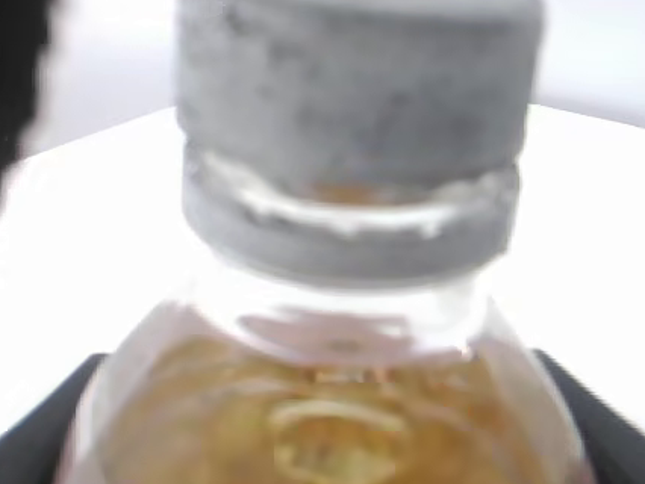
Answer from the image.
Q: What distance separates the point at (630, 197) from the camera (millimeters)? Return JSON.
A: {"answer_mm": 448}
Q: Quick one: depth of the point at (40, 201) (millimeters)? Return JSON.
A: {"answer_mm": 458}
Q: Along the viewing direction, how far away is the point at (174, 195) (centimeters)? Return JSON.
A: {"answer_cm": 47.5}
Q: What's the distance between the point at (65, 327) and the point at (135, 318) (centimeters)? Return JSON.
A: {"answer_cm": 3.2}
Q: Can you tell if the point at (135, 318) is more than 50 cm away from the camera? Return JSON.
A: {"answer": false}
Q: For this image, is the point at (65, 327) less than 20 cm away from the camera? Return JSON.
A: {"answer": false}
